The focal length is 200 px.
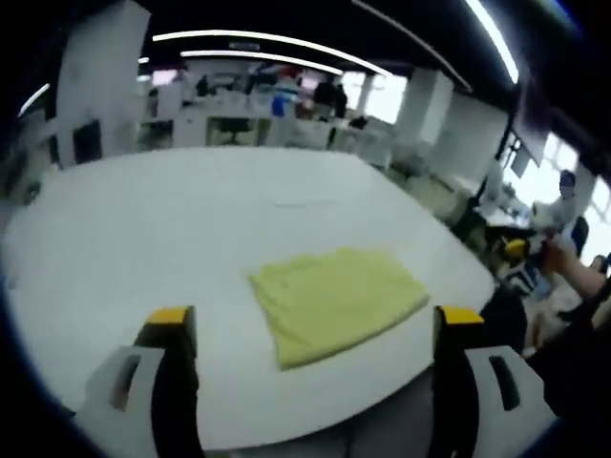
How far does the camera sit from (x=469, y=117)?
10.626 feet

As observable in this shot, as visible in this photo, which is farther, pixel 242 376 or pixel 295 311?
pixel 295 311

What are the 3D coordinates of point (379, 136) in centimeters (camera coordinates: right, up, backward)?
(83.4, 108.4, -229.2)

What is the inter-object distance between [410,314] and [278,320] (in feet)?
0.95

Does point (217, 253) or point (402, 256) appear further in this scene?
point (402, 256)

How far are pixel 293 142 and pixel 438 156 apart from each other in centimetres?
401.6

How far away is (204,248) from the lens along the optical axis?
1.393ft

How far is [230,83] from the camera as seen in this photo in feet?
14.92

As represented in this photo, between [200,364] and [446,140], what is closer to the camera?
[200,364]

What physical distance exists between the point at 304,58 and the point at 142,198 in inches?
253.74

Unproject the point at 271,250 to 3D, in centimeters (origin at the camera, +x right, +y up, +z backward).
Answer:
(-9.8, -6.4, -47.4)

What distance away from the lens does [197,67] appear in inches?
147.86

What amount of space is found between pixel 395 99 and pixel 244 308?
5.81m

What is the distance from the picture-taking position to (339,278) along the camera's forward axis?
441 millimetres

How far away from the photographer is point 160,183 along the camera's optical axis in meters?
0.59

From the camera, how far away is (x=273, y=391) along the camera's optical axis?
22.4 cm

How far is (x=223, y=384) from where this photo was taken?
0.21 m

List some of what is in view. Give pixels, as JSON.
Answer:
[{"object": "dark ceiling", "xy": [315, 24]}]
